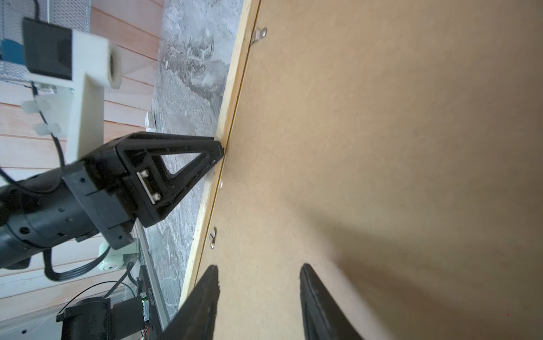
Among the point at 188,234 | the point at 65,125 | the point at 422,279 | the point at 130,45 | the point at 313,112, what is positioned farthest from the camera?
the point at 130,45

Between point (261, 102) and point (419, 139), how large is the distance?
0.352 ft

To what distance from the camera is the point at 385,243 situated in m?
0.09

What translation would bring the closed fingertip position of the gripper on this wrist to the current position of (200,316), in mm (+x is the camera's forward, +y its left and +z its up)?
(-28, 19, 1)

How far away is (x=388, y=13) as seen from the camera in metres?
0.09

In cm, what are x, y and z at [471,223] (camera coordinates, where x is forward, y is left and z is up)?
(6.7, -7.5, -1.9)

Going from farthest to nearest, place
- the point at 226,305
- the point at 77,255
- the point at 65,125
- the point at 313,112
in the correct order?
the point at 77,255, the point at 226,305, the point at 65,125, the point at 313,112

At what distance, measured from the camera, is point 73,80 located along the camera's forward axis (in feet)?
0.42

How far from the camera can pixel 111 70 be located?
142 millimetres

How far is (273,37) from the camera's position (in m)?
0.15

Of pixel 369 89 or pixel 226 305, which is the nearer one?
pixel 369 89

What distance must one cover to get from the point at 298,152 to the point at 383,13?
0.08 meters

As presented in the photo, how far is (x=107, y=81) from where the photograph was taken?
13.8cm

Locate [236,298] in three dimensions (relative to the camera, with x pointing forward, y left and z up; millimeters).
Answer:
(169, 20, -110)

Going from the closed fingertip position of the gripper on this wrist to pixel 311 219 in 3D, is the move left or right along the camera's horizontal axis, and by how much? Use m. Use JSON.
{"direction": "right", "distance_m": 0.033}

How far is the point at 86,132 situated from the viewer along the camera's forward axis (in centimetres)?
14.0

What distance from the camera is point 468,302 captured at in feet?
0.22

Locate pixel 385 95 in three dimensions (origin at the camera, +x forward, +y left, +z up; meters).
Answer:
(0.089, -0.059, 0.031)

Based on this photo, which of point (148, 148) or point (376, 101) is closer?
point (376, 101)

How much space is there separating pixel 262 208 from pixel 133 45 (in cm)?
59.3

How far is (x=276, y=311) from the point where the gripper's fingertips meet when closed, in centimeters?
6.0

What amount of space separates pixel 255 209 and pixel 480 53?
13.8 centimetres

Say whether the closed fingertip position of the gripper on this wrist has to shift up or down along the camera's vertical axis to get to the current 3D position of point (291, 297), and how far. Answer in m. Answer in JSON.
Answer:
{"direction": "down", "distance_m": 0.029}

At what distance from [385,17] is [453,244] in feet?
0.31

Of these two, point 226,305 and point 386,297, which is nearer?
point 386,297

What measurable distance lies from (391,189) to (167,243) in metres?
0.38

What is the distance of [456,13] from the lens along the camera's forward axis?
7.2 centimetres
